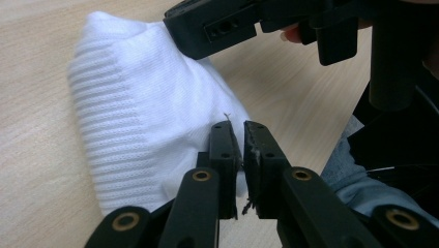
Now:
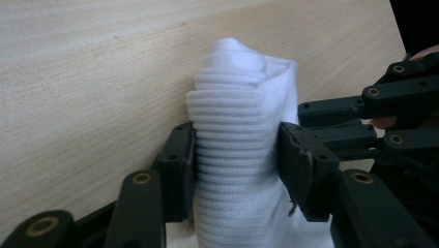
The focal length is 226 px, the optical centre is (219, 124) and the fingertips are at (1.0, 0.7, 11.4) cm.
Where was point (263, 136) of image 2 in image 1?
[132, 92]
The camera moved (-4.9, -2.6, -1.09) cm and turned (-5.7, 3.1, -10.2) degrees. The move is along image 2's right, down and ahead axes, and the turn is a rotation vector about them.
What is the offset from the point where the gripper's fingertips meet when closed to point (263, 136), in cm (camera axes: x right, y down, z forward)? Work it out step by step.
In image 1: (132, 92)
Lens distortion: small
With the camera's turn undone = (132, 92) rotated by (5.7, -3.1, 10.2) degrees = (125, 51)
Shift in x = 125 - 263 = -138 px
Pixels from centre = 125 - 219 = -94 px
Depth = (focal length · move right - pixels from centre · move ahead) / shift = (226 · (-4.9) - (-94) · (-1.09)) / (-138) = (-1107.4 - 102.46) / (-138) = -1209.86 / (-138) = 8.8 cm
Right of the camera = (x - centre x) · depth / focal length = (263 - 219) · 8.8 / 226 = 1.7 cm
Down from the camera = (y - centre y) · depth / focal length = (136 - 124) · 8.8 / 226 = 0.5 cm
From the fingertips = (right, down, depth) - fingertips = (1.7, 0.5, 8.8) - (1.0, 0.7, 11.4) = (0.7, -0.2, -2.6) cm
Is that point where the fingertips would close? maybe
